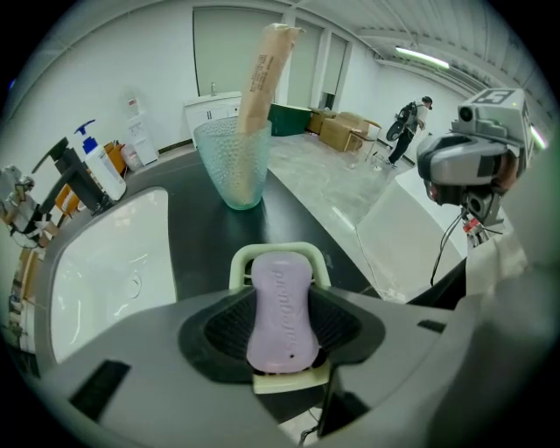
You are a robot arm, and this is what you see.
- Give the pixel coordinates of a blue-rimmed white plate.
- I can't see the blue-rimmed white plate here.
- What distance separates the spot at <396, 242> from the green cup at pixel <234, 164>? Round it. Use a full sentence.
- As the crow flies, the spot at <396, 242> to the green cup at pixel <234, 164> is 111 cm.
